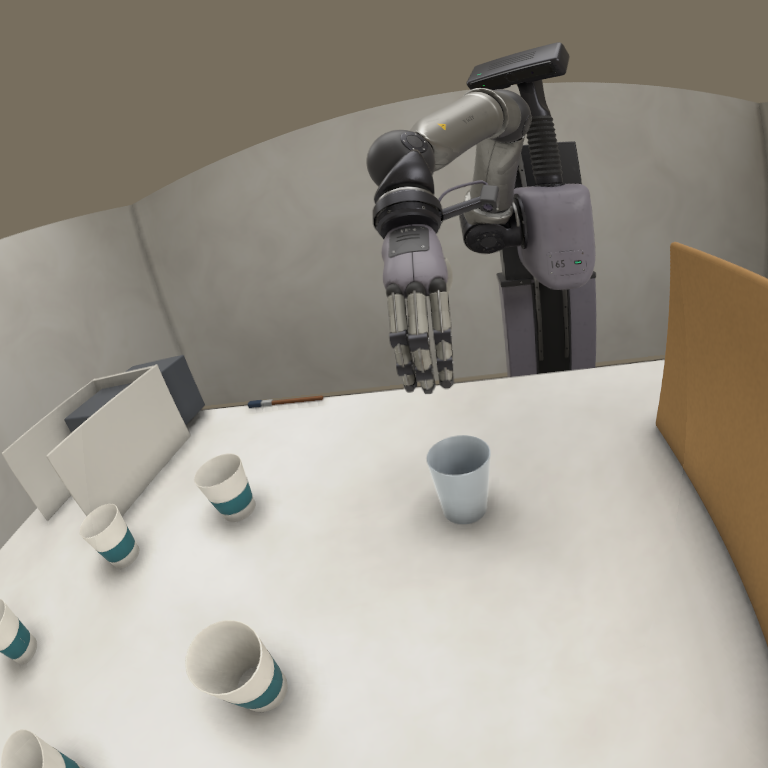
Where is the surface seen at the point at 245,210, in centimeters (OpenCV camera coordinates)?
(-80.5, -100.9, 199.3)

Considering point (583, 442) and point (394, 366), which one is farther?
point (394, 366)

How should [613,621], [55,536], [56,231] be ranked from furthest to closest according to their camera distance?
[56,231]
[55,536]
[613,621]

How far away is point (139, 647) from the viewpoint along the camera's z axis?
0.998 feet

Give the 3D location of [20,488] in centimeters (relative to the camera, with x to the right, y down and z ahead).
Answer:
(-174.4, 50.1, 121.9)

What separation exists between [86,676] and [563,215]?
1.053 m

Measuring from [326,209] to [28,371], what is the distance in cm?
180.5

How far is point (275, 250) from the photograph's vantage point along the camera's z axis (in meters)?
2.089

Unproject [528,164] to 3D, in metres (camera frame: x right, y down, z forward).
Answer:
(0.346, -0.525, 0.777)

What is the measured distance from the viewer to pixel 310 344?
7.707ft

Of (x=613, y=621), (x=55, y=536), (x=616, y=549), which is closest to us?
(x=613, y=621)

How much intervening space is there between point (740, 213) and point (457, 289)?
188.4 cm

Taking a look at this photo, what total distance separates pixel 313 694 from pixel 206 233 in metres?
2.426

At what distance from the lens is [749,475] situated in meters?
0.231

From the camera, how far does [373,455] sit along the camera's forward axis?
56.1 cm

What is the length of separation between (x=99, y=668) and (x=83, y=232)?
236.8 centimetres

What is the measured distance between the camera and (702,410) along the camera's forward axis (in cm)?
32.0

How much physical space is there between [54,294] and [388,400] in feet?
6.660

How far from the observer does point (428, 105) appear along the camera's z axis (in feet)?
5.182

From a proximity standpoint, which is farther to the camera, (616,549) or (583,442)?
(583,442)

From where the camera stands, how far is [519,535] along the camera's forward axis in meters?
0.374

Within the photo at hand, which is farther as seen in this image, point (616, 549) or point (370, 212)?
point (370, 212)

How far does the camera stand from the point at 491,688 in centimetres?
23.6
